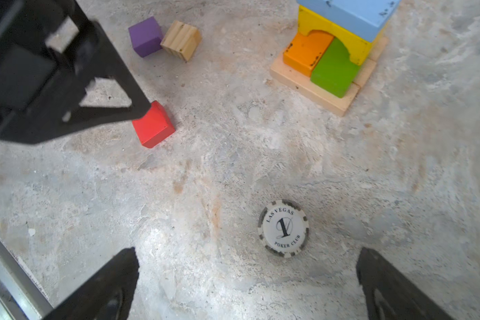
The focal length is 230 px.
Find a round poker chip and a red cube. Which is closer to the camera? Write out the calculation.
Round poker chip: pixel (283, 228), depth ≈ 18.1 cm
Red cube: pixel (154, 127), depth ≈ 21.0 cm
Compare the depths: 18.1 < 21.0
Closer to the camera: round poker chip
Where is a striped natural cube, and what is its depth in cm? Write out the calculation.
Pixel: (181, 41)
Endpoints: (167, 31), (196, 48)
Size in pixels = √((196 - 167)² + (48 - 31)²) = 34 px
Physical size ≈ 3.3 cm
Distance from the camera = focal length × physical size / size in pixels = 230 × 3.3 / 34 = 22.3 cm
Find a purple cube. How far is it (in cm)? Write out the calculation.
Pixel: (145, 32)
Endpoints: (132, 44), (161, 30)
Size in pixels = √((161 - 132)² + (44 - 30)²) = 32 px
Physical size ≈ 3.3 cm
Distance from the camera = focal length × physical size / size in pixels = 230 × 3.3 / 32 = 23.7 cm
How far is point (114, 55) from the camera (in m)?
0.126
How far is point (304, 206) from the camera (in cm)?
18.6
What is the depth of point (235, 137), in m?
0.211
